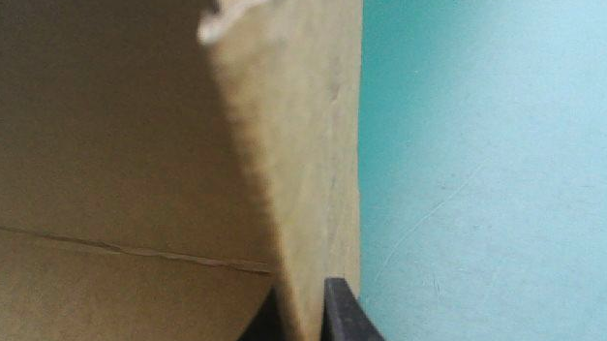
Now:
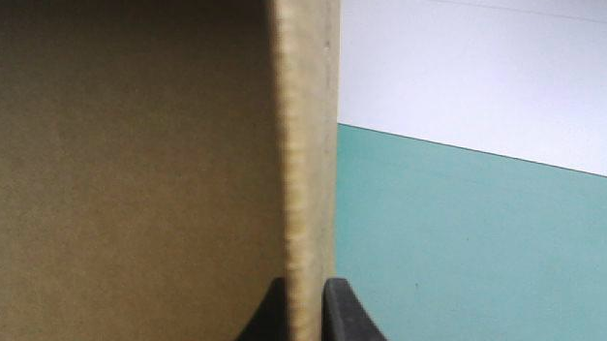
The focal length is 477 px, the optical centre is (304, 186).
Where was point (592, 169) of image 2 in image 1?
out of view
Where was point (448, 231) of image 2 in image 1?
out of view
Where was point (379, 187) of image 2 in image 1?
out of view
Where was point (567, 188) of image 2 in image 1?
out of view
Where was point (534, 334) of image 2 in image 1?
out of view
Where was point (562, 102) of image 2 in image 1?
out of view
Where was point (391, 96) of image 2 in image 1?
out of view
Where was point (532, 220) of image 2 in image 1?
out of view
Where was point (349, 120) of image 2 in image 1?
out of view
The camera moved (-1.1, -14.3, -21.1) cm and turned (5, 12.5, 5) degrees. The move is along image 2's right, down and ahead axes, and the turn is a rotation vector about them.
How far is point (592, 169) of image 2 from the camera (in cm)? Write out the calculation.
In image 1: out of view, so can't triangulate
Estimated depth ~ 61.1 cm
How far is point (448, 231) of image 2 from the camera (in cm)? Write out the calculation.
In image 1: out of view, so can't triangulate
Estimated depth ~ 55.6 cm
